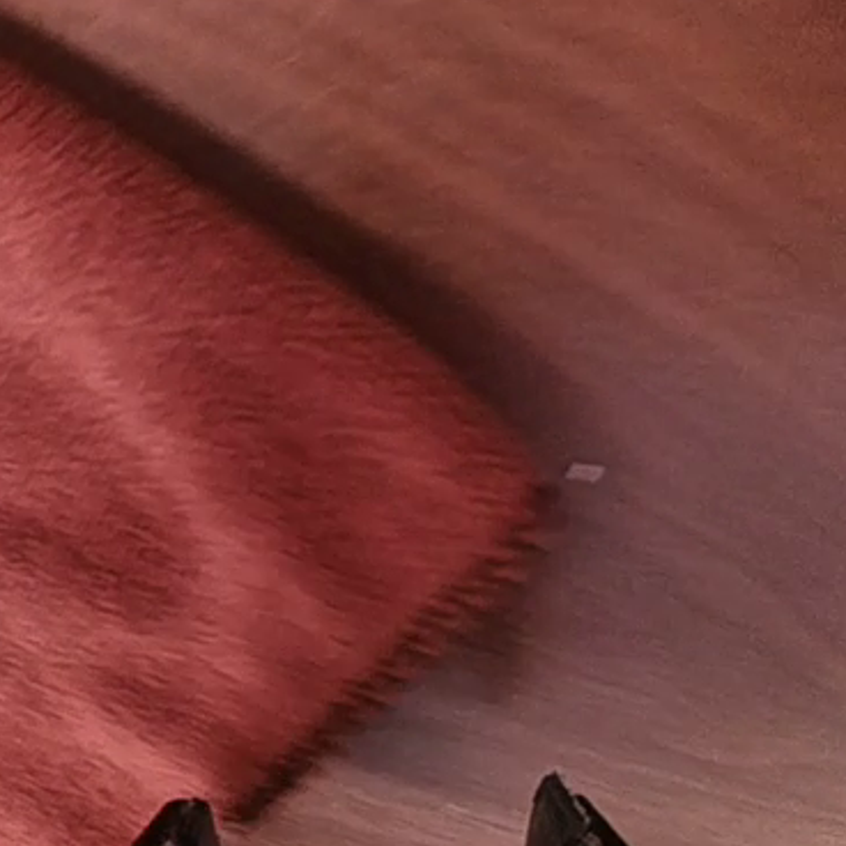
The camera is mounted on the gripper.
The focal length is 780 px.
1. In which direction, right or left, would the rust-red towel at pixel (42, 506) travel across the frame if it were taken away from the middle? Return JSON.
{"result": "left"}
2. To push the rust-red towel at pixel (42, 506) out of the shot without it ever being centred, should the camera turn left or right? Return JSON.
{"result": "right"}
